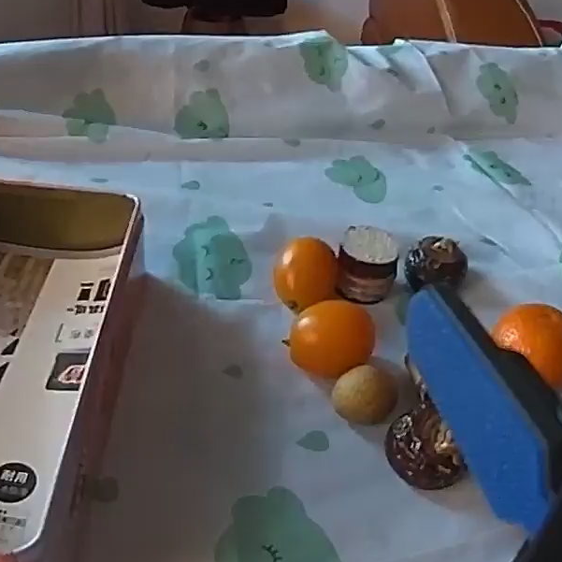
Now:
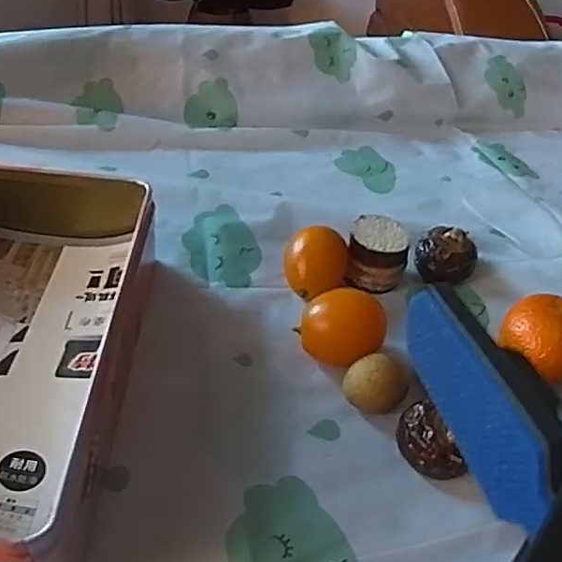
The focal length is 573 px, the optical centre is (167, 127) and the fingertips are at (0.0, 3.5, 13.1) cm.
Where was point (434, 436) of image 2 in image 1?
[422, 447]
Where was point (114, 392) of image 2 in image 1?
[104, 404]
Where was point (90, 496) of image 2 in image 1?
[79, 507]
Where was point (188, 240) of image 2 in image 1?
[178, 252]
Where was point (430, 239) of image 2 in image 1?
[420, 250]
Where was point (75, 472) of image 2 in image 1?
[64, 484]
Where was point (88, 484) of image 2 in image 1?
[77, 496]
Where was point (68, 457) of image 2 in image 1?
[57, 469]
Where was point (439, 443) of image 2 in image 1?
[428, 453]
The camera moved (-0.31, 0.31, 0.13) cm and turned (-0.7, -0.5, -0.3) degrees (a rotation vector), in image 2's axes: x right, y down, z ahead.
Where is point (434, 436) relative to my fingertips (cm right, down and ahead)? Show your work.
In image 1: (422, 447)
Lens distortion: too large to triangulate
Estimated depth ≈ 17.1 cm
Right of the camera ≈ 9.8 cm
Down from the camera ≈ 11.4 cm
From the fingertips = (right, down, depth) - fingertips = (9.8, 11.4, 17.1) - (0.0, 3.5, 13.1) = (9.8, 7.9, 4.0) cm
Is that point where the fingertips would close? no
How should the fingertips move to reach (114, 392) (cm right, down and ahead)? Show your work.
In image 1: (104, 404)
Lens distortion: too large to triangulate
Estimated depth ≈ 19.9 cm
Right of the camera ≈ -2.0 cm
Down from the camera ≈ 10.0 cm
From the fingertips = (right, down, depth) - fingertips = (-2.0, 10.0, 19.9) - (0.0, 3.5, 13.1) = (-2.0, 6.5, 6.8) cm
Is that point where the fingertips would close? no
